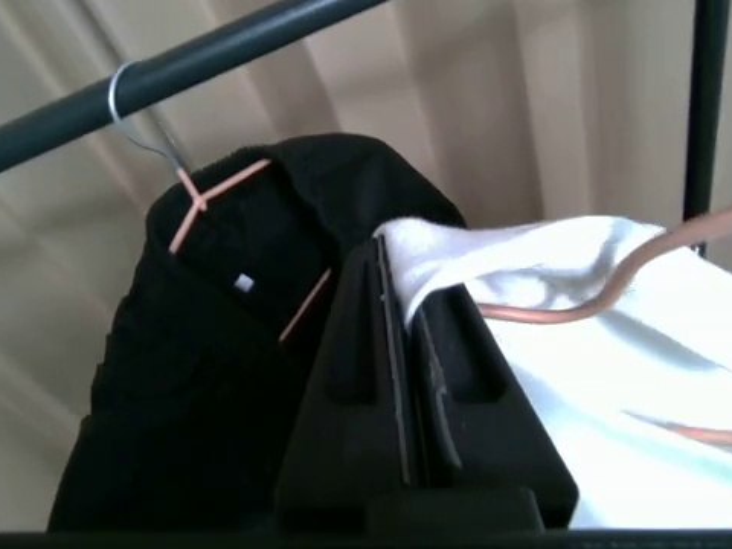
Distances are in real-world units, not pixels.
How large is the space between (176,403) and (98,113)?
19.4 centimetres

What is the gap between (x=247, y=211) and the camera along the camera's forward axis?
402mm

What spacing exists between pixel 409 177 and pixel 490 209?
201mm

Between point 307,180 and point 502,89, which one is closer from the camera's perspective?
point 307,180

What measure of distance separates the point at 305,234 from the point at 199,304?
5.38 inches

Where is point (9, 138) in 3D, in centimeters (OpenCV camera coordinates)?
(-23.5, -9.0, 31.8)

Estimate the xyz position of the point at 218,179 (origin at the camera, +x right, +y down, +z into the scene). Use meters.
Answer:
(-0.114, -0.074, 0.378)

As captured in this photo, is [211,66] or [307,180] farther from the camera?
[307,180]

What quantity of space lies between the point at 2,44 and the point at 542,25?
0.51 meters

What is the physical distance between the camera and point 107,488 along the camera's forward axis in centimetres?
28.4

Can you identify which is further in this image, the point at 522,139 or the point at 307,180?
the point at 522,139

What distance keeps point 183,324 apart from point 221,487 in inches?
4.54

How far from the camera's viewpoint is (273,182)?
412 mm

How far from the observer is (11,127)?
31.8 centimetres

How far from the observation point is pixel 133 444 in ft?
0.96

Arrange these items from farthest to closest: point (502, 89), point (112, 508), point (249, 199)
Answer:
point (502, 89) > point (249, 199) > point (112, 508)

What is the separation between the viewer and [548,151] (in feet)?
2.09

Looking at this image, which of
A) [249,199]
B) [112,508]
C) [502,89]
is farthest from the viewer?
[502,89]

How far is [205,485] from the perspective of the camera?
323 millimetres

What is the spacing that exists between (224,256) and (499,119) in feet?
1.25

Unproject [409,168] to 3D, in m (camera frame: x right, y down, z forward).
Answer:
(0.046, -0.113, 0.527)

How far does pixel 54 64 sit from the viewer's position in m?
0.41

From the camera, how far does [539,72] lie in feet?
1.84
